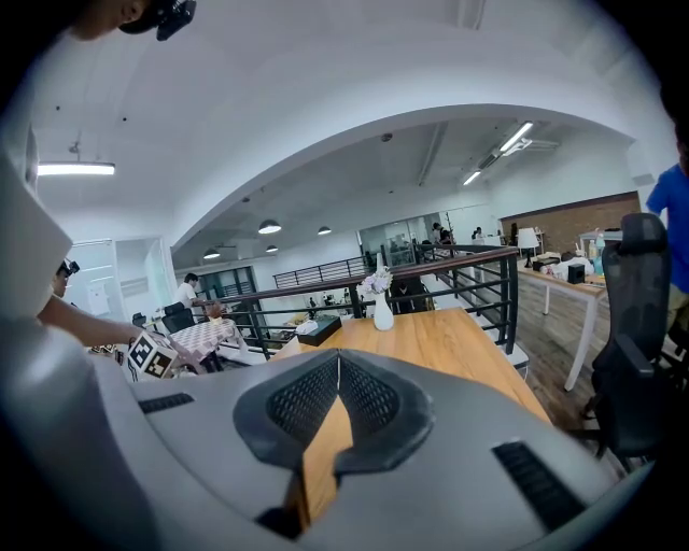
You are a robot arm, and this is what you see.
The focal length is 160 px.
1. Give me the depth of point <353, 155>. Measure in m. Tell me briefly.
About 3.40 meters.
2. Which object has the greater depth, point <473, 278> or point <337, 321>? Answer in a sentence.
Point <473, 278> sits farther back.
3. For this image, determine the depth of point <200, 331>. Measure in m. Tell me briefly.
Roughly 1.33 meters from the viewpoint.
4. How far is point <250, 159> from point <200, 331>? Measure in m. Tell me briefly.
Estimated: 1.88 meters.
5. closest to cam between point <250, 159> and point <321, 179>? Answer in a sentence.
The closer one is point <250, 159>.
